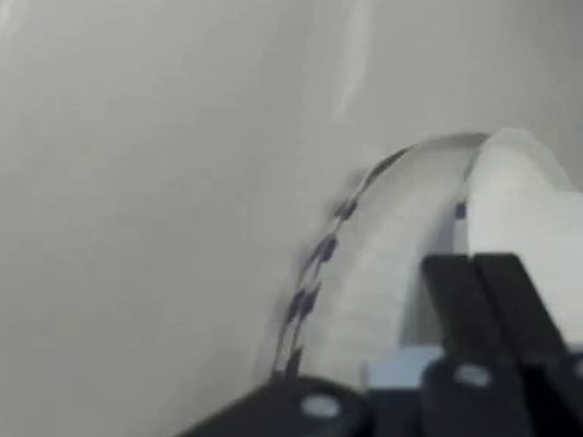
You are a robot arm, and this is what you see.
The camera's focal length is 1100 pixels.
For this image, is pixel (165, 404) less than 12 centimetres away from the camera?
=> nope
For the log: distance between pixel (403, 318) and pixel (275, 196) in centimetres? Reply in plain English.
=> The actual distance between pixel (403, 318) and pixel (275, 196) is close to 3.5 centimetres.
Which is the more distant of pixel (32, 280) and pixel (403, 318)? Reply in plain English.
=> Between pixel (403, 318) and pixel (32, 280), the one that lies farther from the camera is pixel (403, 318).
